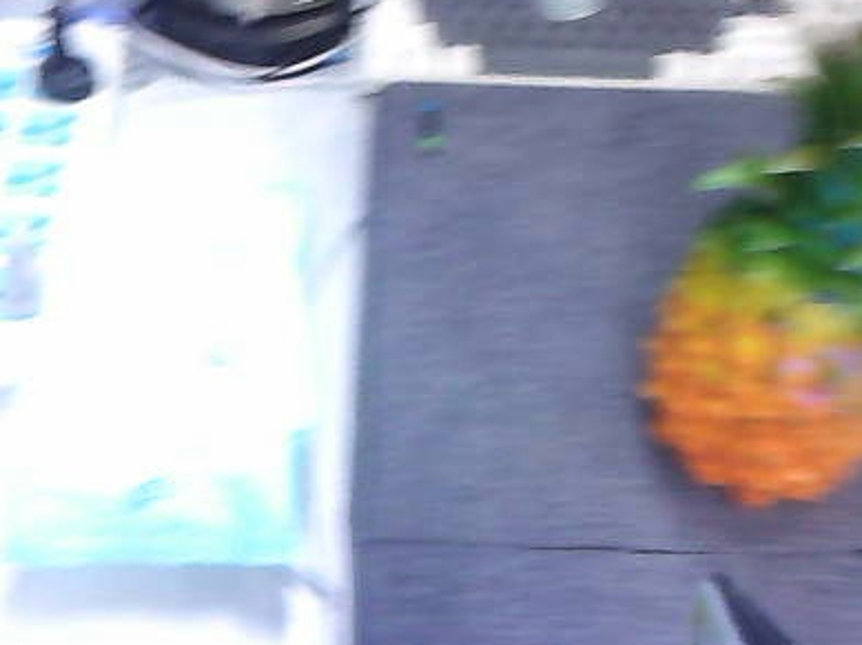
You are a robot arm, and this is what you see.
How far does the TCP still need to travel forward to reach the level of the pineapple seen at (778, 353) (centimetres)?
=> About 23.8 centimeters
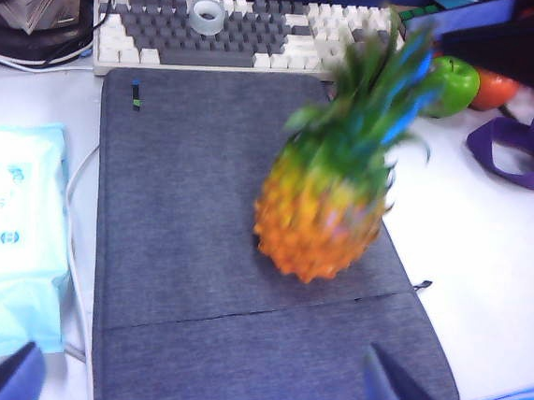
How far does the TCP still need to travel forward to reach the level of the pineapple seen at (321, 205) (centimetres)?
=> About 19.3 centimeters
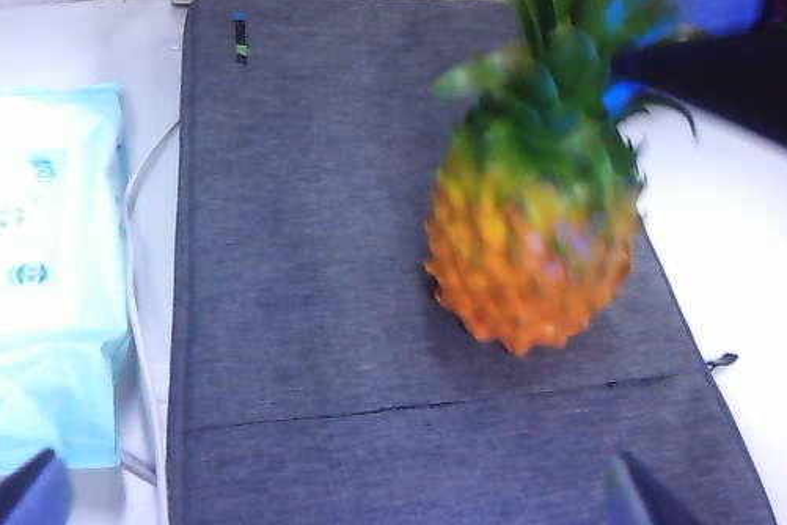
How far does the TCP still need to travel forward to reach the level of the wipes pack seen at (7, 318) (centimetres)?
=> About 17.0 centimeters
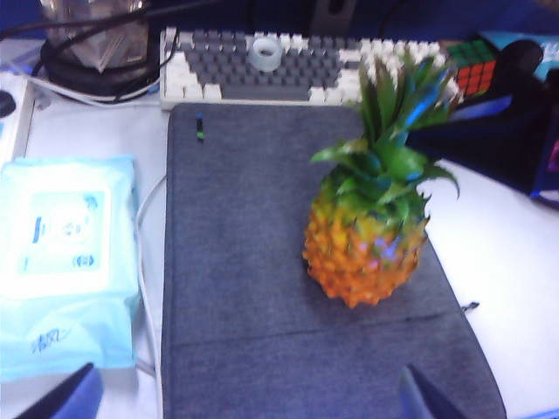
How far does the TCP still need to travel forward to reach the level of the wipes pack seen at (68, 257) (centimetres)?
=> About 19.4 centimeters
